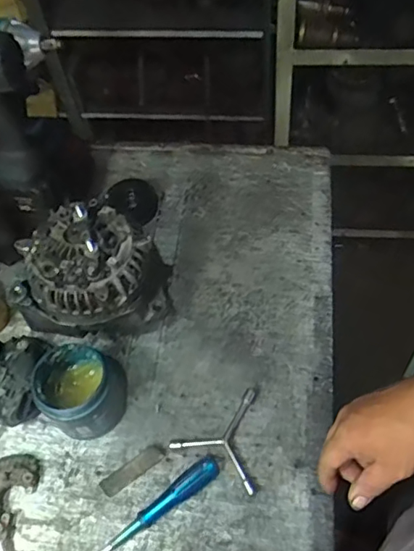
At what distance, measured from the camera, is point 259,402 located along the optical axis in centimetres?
68.9

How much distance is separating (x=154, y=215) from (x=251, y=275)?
0.210 metres

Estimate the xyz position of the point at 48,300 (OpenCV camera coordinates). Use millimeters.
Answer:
(-190, 31, 642)

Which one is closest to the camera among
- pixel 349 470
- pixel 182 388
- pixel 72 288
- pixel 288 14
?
pixel 349 470

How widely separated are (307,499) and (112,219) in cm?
41.7

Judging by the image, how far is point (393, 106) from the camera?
1563 mm

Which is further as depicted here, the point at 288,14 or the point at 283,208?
the point at 288,14

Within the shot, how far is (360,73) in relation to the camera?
1.413 m

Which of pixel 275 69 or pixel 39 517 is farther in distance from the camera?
pixel 275 69

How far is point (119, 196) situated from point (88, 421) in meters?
0.398

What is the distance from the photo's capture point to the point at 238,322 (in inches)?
29.82

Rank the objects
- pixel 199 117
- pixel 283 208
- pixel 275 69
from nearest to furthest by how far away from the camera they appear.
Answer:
pixel 283 208 < pixel 275 69 < pixel 199 117

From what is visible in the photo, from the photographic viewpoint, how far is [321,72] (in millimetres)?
1427

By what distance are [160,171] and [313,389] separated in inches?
18.75

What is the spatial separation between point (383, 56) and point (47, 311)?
1037 millimetres

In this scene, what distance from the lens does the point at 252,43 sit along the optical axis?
1573mm

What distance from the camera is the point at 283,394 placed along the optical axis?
2.275 ft

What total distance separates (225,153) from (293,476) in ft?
1.897

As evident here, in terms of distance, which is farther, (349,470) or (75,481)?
(75,481)

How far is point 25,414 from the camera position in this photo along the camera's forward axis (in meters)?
0.668

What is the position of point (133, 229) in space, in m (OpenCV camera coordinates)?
(-0.092, -0.057, 0.671)

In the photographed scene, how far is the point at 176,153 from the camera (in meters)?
0.969

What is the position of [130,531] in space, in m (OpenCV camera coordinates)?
(-0.088, 0.295, 0.605)
